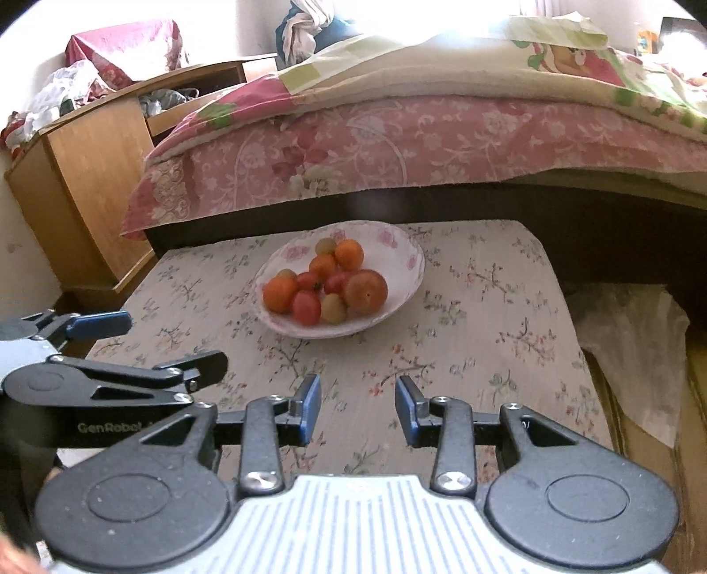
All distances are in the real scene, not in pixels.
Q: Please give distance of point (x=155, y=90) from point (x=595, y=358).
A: 141 centimeters
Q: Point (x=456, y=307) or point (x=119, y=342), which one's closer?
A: point (x=456, y=307)
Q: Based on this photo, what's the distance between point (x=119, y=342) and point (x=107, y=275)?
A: 58 centimeters
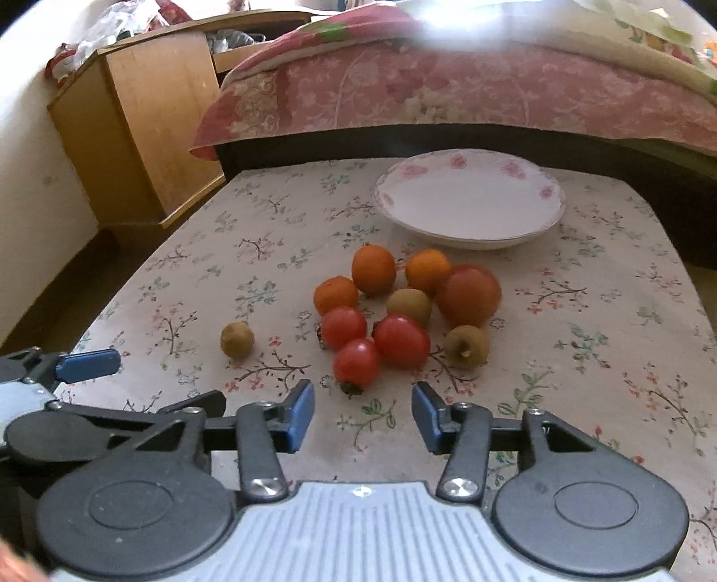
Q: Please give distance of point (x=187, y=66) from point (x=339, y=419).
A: 99 centimeters
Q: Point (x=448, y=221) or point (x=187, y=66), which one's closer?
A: point (x=448, y=221)
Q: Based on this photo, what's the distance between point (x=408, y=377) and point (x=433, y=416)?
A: 10 centimeters
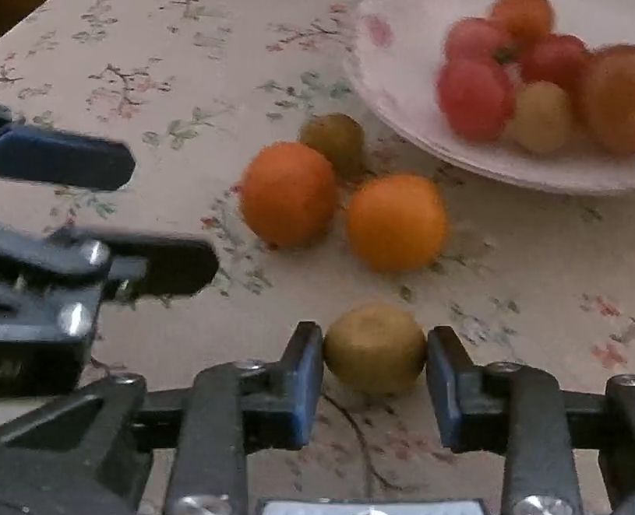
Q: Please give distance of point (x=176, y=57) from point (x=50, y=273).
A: 21 centimeters
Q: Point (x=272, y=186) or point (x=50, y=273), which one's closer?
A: point (x=50, y=273)
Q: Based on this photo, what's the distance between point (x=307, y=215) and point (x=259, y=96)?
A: 10 centimeters
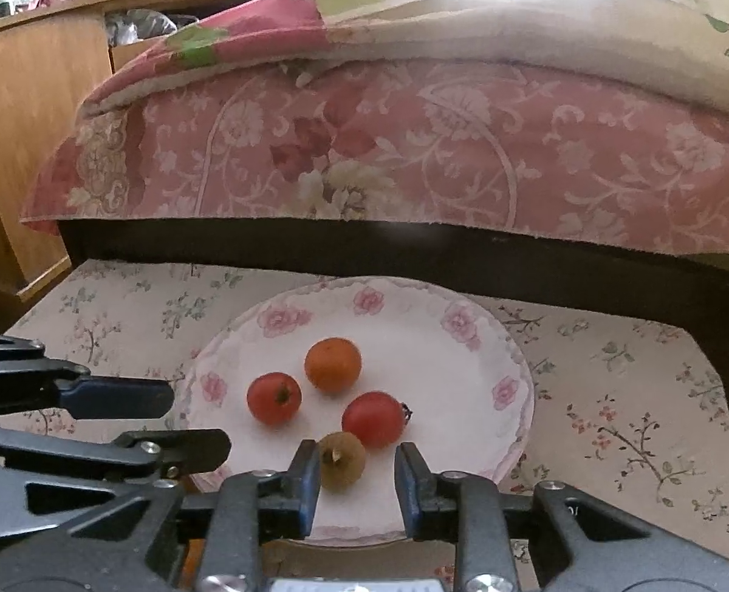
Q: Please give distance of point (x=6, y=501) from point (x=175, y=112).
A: 36 centimeters
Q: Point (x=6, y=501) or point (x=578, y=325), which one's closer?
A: point (x=6, y=501)
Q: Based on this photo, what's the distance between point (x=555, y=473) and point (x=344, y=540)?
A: 11 centimeters
